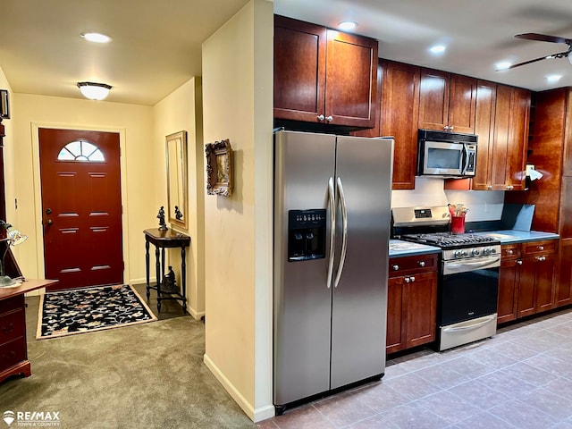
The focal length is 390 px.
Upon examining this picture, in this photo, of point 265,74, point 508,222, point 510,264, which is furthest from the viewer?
point 508,222

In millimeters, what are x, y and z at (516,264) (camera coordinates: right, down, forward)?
(2294, 494, 3875)

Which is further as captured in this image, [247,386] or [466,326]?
[466,326]

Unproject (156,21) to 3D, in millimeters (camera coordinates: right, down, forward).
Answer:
(-832, -1241, 2504)

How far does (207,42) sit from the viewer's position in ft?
9.31

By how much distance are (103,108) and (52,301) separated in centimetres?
252

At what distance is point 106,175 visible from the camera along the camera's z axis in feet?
17.2

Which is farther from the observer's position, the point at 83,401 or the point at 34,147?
the point at 34,147

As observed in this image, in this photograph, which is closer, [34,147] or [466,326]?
[466,326]

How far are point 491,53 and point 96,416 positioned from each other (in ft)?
12.8

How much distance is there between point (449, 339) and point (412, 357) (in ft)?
1.27

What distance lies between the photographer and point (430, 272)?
326 cm

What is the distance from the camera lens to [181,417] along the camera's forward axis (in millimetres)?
2414

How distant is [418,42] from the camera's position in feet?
9.61

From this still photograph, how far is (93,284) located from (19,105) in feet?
7.95

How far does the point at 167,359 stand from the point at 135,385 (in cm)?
43

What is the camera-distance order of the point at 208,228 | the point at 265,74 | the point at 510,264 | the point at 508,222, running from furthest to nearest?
the point at 508,222, the point at 510,264, the point at 208,228, the point at 265,74

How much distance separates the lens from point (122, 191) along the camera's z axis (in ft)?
17.6

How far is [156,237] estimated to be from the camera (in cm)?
429

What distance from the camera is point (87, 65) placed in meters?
3.50

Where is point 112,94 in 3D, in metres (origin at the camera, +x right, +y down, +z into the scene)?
(-2.09, -1.44, 4.66)

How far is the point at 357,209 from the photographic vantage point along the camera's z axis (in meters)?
2.63

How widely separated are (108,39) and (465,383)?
3.63 metres
